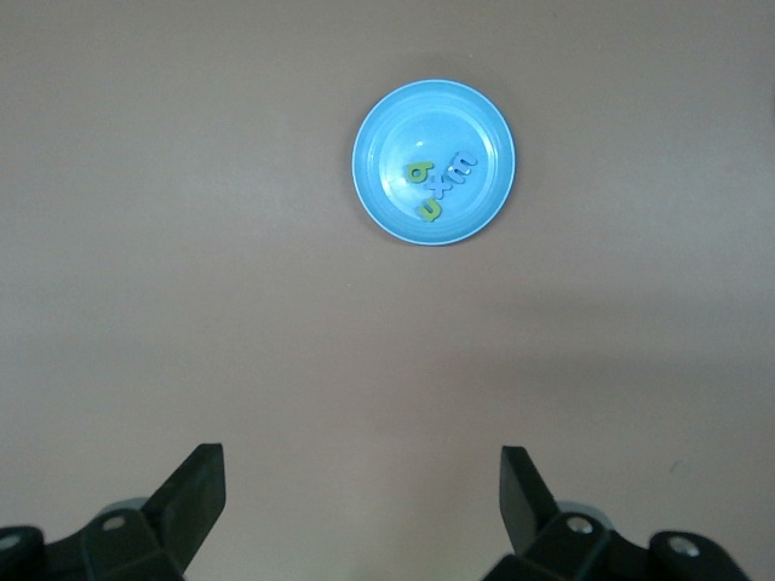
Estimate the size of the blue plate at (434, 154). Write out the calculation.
Real size ≈ 19.9 cm
Edge pixels: (375, 220), (492, 104)
Size in the image = √((492 - 375)² + (220 - 104)²) = 165 px
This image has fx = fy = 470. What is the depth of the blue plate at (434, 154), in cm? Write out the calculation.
Depth = focal length × real size / size in the image = 470 × 19.9 / 165 = 56.7 cm
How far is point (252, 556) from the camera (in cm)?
68.6
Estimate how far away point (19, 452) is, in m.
0.690
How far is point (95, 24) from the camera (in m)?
0.607
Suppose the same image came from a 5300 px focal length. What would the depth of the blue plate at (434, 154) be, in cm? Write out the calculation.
Depth = focal length × real size / size in the image = 5300 × 19.9 / 165 = 639.2 cm
